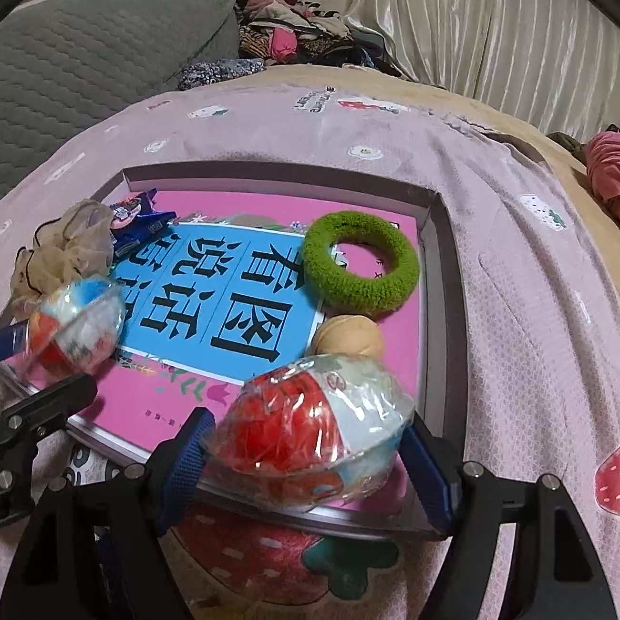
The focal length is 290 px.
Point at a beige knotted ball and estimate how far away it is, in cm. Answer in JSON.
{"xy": [349, 336], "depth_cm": 12.5}
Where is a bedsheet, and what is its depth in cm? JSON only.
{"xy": [523, 286], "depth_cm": 17.7}
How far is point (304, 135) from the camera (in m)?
0.292
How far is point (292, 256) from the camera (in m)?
0.190
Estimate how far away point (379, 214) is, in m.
0.212
